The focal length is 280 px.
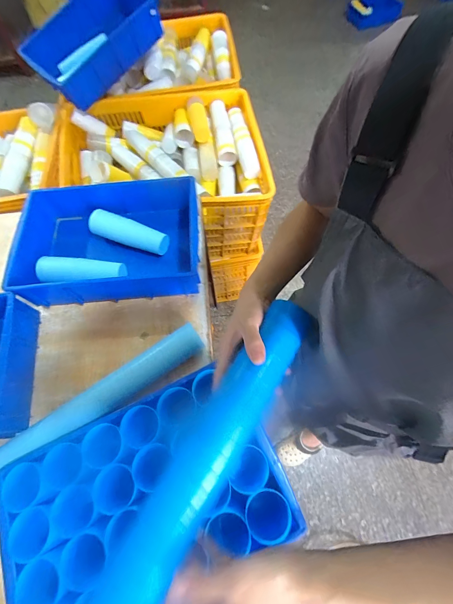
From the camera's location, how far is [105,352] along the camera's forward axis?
60.5cm

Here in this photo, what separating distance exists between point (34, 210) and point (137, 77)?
0.692 metres

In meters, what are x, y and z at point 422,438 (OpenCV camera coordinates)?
(0.212, 0.147, 0.300)

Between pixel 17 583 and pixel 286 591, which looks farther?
pixel 17 583

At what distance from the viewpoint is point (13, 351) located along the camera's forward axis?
54.3 cm

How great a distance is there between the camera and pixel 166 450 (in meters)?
0.433

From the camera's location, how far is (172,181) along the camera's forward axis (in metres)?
0.659

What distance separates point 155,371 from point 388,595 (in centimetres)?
43.9

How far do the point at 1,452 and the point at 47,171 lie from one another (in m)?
0.756

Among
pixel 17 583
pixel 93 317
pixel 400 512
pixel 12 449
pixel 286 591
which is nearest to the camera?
pixel 286 591

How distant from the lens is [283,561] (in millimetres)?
257

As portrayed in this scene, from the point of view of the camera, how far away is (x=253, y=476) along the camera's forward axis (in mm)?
414

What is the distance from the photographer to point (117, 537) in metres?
0.376

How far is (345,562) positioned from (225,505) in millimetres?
183

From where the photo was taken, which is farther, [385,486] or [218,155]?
[385,486]

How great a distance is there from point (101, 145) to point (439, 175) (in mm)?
1094

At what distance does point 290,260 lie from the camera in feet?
1.410

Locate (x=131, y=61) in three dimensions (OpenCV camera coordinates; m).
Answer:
(-0.341, -0.868, 1.006)

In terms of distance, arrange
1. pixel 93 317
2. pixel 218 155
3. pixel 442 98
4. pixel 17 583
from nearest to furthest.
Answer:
pixel 442 98, pixel 17 583, pixel 93 317, pixel 218 155

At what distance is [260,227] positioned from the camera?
39.07 inches

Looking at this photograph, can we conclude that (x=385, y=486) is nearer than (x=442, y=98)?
No

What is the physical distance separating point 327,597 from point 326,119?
1.414ft

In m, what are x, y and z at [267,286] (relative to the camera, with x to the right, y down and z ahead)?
(0.061, -0.023, 0.412)
